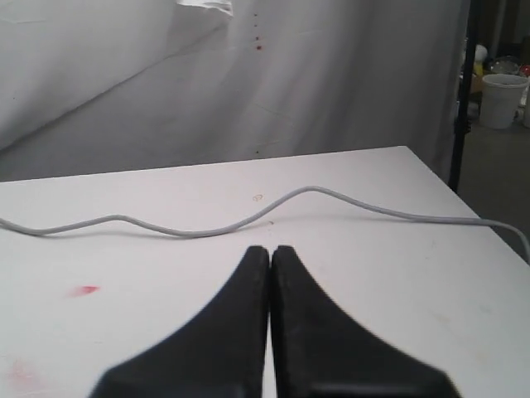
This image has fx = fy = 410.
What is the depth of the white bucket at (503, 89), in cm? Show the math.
True size ≈ 37.6 cm
Edge pixels: (501, 128), (506, 74)
Apparent size = √((506 − 501)² + (128 − 74)²) = 54 px
Depth = focal length × true size ÷ apparent size = 410 × 37.6 ÷ 54 = 285.5 cm
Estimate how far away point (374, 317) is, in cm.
39.1
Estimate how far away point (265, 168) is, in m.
0.681
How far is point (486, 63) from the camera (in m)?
3.399
